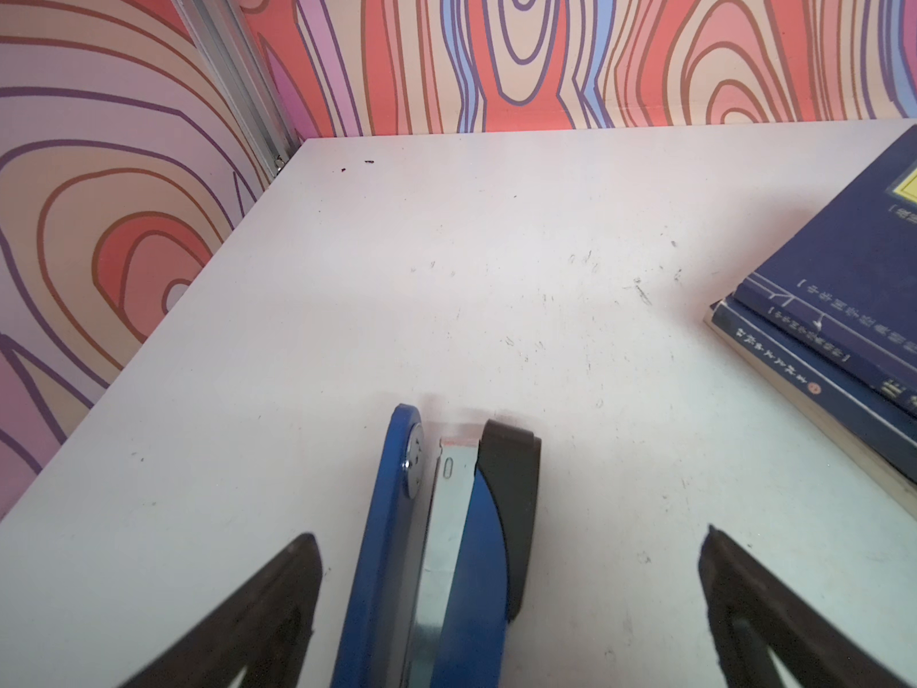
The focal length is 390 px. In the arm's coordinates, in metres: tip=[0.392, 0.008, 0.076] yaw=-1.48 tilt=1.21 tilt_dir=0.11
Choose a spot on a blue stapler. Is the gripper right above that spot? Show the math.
Blue stapler: pixel (430, 566)
Going straight down, the gripper lands at: (512, 592)
Error right in the image ≈ -0.028 m
Error up in the image ≈ 0.008 m
Image right, in the arm's axes = (cos(yaw), sin(yaw)) = (cos(-1.48), sin(-1.48)) = (0.091, -0.996)
Image up, in the arm's axes = (-sin(yaw), cos(yaw)) = (0.996, 0.091)
Move = error right × image right + error up × image up = -0.028 × (0.091, -0.996) + 0.008 × (0.996, 0.091) = (0.005, 0.029) m
New position = tip + move = (0.392, 0.008) + (0.005, 0.029) = (0.397, 0.037) m
Distance to move = √(0.005² + 0.029²) = 0.029 m
Lined up (within 0.02 m)? 0.029 ≥ 0.02, so no
